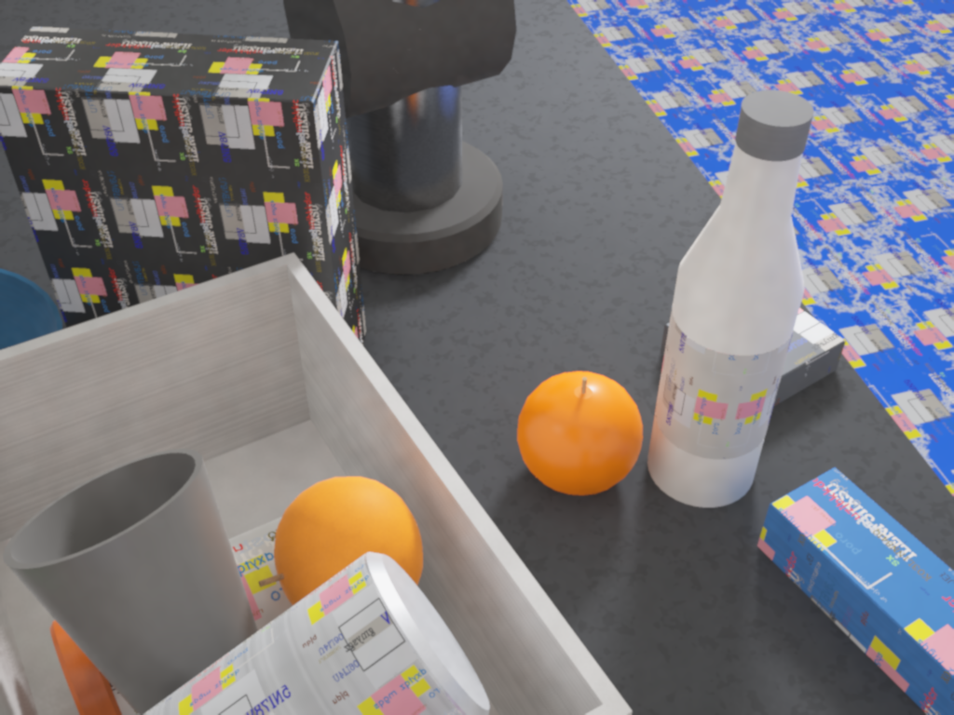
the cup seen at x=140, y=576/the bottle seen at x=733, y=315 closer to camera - The cup.
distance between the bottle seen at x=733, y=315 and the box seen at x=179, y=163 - 11.2 inches.
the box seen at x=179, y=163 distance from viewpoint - 21.4 inches.
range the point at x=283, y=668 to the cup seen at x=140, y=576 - 2.6 inches.
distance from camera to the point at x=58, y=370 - 20.7 inches.
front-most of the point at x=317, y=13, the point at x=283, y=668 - The point at x=283, y=668.
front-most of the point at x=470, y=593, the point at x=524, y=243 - The point at x=470, y=593.
